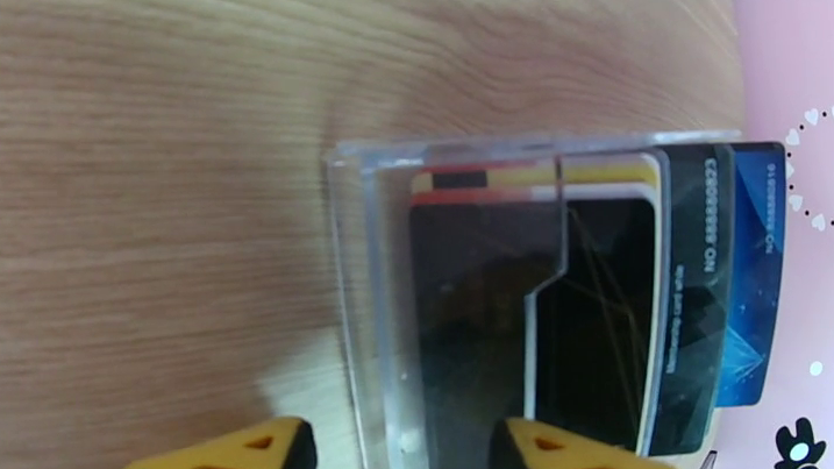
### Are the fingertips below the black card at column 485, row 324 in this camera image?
Yes.

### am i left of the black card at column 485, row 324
Yes.

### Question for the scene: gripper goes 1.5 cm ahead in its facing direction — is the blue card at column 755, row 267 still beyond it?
Yes.

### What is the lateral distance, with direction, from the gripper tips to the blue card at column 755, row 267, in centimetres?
Right by 10.7 cm.

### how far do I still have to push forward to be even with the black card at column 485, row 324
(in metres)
0.015 m.

